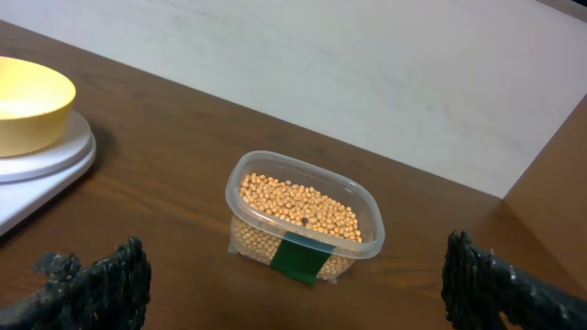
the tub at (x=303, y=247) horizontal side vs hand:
right
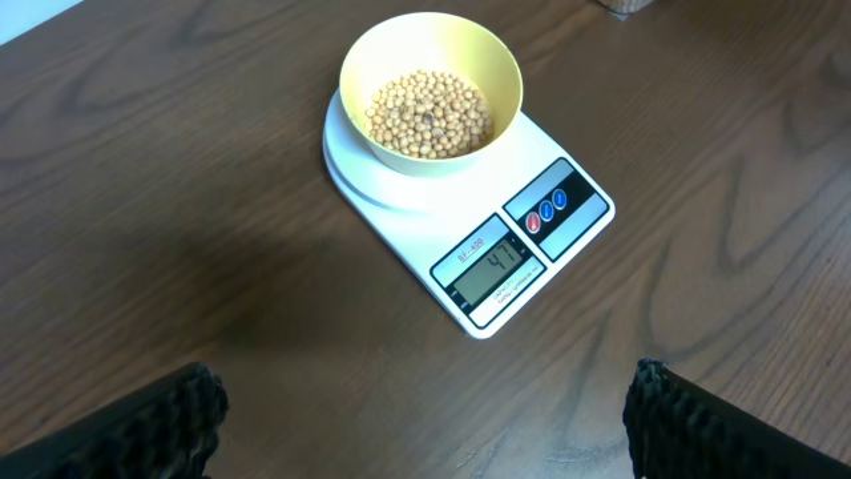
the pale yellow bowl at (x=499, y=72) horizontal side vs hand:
right
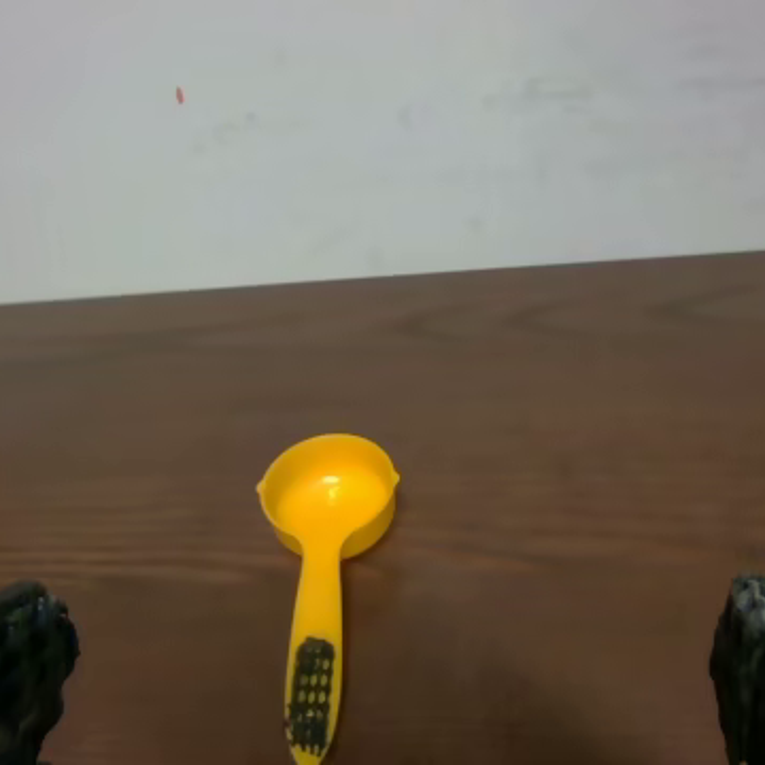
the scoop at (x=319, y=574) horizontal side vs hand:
left
